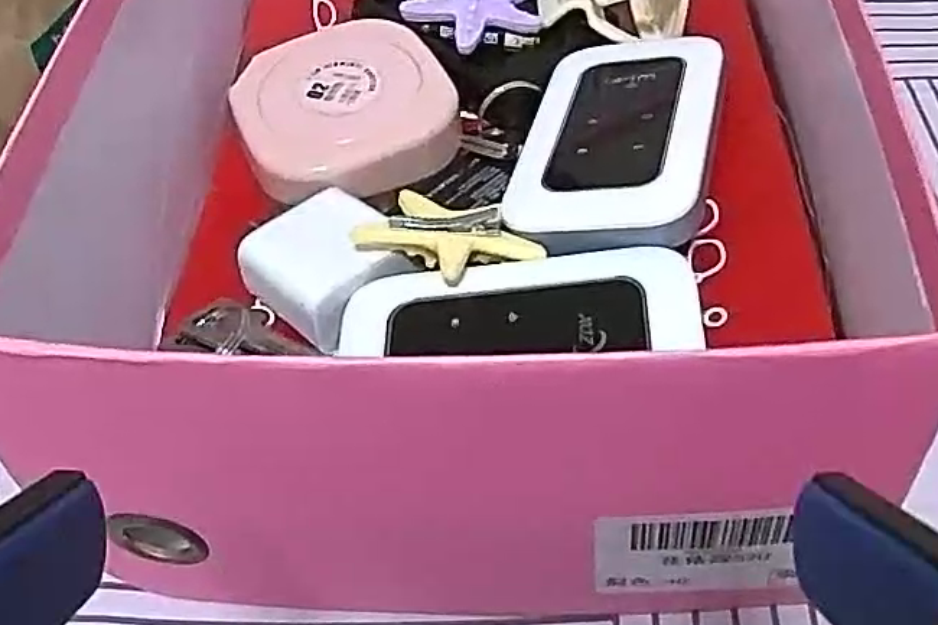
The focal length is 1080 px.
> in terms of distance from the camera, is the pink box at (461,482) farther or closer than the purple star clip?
closer
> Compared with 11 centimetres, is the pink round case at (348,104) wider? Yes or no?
no
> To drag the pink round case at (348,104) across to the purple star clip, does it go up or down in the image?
up
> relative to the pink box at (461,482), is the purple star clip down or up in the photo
up
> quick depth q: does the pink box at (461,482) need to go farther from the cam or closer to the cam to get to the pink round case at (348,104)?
farther
